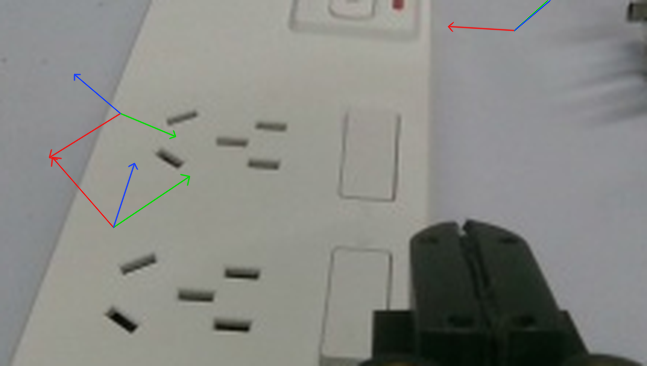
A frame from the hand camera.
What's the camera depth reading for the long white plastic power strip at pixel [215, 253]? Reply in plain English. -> Looks like 15.0 centimetres.
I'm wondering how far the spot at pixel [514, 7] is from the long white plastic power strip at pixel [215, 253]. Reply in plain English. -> I get 15.9 centimetres.
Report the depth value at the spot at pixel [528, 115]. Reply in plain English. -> The camera is 20.9 centimetres from the spot at pixel [528, 115].
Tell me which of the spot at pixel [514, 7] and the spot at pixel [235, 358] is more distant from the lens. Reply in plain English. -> The more distant is the spot at pixel [514, 7].
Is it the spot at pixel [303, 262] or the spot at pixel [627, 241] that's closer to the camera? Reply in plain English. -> Should be the spot at pixel [303, 262].
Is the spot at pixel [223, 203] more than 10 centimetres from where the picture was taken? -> yes
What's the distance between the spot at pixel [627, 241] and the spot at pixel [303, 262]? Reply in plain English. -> That's roughly 10.0 centimetres.
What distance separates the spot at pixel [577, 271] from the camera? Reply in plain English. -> Approximately 17.3 centimetres.
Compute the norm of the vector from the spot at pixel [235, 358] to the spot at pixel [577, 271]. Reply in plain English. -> Straight line: 10.0 centimetres.
